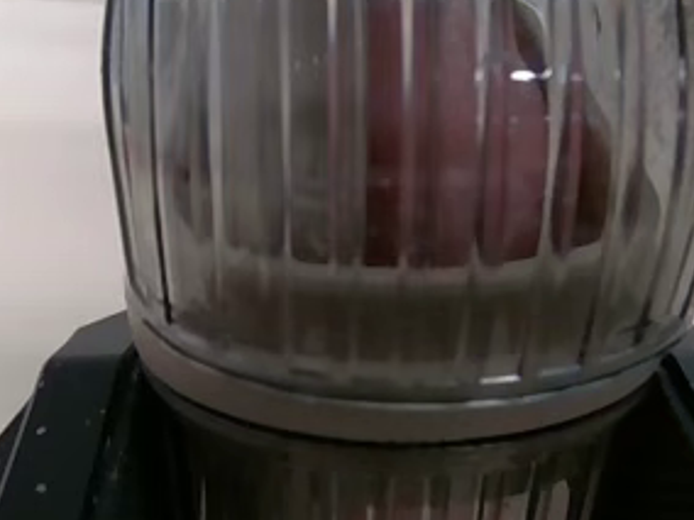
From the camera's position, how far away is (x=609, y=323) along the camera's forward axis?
66mm

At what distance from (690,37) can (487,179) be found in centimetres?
1.8

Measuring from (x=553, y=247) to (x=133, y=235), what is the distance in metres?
0.030

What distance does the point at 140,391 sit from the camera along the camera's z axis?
7.5 cm

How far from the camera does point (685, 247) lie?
6.8 centimetres

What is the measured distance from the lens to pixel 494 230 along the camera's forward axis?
2.40 inches

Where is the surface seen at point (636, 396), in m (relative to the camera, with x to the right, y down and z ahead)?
(0.022, 0.010, 0.073)

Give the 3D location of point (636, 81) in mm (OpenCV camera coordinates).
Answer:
(19, -12, 64)

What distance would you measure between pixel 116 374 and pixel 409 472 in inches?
0.97

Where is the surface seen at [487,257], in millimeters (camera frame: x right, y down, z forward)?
(9, 0, 61)

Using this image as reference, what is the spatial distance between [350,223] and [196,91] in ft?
0.045

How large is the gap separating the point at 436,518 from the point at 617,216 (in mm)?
25

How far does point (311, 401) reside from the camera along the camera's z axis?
2.56 inches

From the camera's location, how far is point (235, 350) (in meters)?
0.066

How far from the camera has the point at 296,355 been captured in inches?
2.52

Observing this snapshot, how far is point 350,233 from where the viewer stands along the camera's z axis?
2.39 inches

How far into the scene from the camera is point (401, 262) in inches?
2.39
